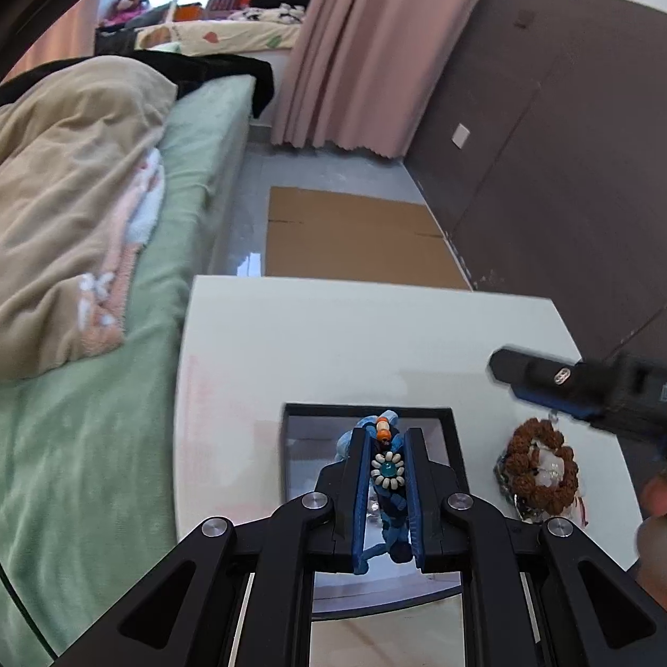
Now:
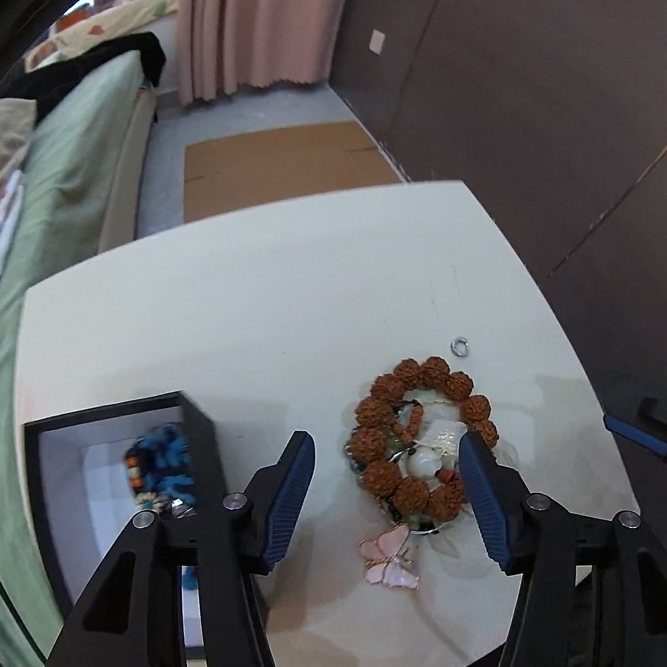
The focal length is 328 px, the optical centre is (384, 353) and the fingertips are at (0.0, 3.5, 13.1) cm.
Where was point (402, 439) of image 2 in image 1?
[531, 464]
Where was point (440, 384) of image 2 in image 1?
[548, 436]
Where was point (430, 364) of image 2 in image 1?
[544, 423]
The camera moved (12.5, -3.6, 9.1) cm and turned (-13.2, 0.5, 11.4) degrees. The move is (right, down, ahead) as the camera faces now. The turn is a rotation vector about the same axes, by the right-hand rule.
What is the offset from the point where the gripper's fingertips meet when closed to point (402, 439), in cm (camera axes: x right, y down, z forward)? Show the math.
In image 1: (531, 464)
Lens distortion: too large to triangulate
Depth by eye ≈ 16.8 cm
Right of the camera = (x - centre x) × depth / focal length = (402 - 384) × 16.8 / 328 = 0.9 cm
Down from the camera = (y - centre y) × depth / focal length = (439 - 353) × 16.8 / 328 = 4.4 cm
From the fingertips = (right, down, depth) - fingertips = (0.9, 4.4, 16.8) - (0.0, 3.5, 13.1) = (0.9, 0.9, 3.7) cm
Would closing now pinch that exact spot? no
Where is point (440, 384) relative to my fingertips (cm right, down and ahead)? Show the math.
In image 1: (548, 436)
Lens distortion: too large to triangulate
Depth by eye ≈ 19.4 cm
Right of the camera = (x - centre x) × depth / focal length = (440 - 384) × 19.4 / 328 = 3.3 cm
Down from the camera = (y - centre y) × depth / focal length = (384 - 353) × 19.4 / 328 = 1.8 cm
From the fingertips = (right, down, depth) - fingertips = (3.3, 1.8, 19.4) - (0.0, 3.5, 13.1) = (3.3, -1.7, 6.3) cm
Would closing now pinch that exact spot? no
